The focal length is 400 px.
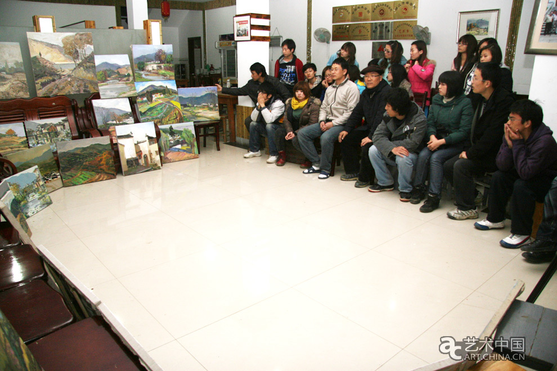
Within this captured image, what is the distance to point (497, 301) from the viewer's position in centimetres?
241

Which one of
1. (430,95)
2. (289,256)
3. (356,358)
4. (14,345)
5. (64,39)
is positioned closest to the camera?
(14,345)

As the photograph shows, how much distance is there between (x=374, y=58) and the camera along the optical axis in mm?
6449

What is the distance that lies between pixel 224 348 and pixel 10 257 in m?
1.17

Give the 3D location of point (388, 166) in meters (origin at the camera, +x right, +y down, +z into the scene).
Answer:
(1.28, -0.22, 4.64)

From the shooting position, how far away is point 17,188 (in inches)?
141

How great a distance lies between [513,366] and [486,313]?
1164 mm

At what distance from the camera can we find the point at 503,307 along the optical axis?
138 centimetres

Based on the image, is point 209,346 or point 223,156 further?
point 223,156

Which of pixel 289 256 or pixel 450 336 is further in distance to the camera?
pixel 289 256

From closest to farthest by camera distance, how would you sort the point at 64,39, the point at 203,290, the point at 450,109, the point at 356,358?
the point at 356,358
the point at 203,290
the point at 450,109
the point at 64,39

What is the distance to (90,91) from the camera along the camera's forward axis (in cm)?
500

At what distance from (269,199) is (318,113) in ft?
5.09

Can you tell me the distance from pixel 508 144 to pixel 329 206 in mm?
1624

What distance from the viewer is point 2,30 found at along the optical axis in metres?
4.52

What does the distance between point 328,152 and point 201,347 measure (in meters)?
3.19

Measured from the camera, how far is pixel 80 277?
265 cm

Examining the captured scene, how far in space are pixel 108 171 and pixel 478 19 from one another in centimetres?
540

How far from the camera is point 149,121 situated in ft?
17.0

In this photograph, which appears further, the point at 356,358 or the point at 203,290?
the point at 203,290

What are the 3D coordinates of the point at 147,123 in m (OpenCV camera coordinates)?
(-1.65, -0.78, 5.04)

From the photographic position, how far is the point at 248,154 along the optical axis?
18.9ft

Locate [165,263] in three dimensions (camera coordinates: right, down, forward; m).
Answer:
(-0.80, 0.56, 2.85)
